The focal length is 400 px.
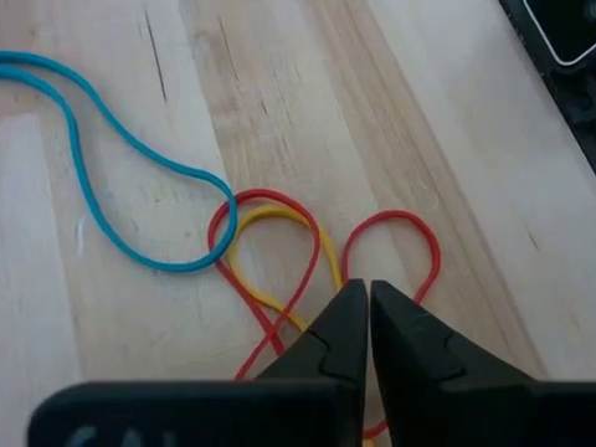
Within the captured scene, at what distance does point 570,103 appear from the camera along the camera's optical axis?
0.517 feet

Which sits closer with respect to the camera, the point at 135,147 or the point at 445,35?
the point at 135,147

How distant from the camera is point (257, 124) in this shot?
0.429ft

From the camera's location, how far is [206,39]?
139 mm

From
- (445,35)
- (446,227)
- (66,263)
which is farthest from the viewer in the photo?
(445,35)

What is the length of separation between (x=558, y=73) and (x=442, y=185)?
0.251 feet

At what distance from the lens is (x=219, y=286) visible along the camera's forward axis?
111mm

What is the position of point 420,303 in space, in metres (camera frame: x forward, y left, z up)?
(0.119, -0.037, -0.024)

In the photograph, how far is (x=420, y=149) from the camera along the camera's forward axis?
139 millimetres

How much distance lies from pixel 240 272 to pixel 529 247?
0.324ft

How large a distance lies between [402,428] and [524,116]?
13.5 centimetres

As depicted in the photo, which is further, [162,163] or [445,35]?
[445,35]

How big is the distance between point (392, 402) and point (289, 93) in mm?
101

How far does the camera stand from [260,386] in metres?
0.035

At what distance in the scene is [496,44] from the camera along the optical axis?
16.6 cm

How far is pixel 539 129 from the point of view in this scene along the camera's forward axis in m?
0.153

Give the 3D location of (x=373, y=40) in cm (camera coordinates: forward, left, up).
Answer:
(15.3, -2.9, 7.1)
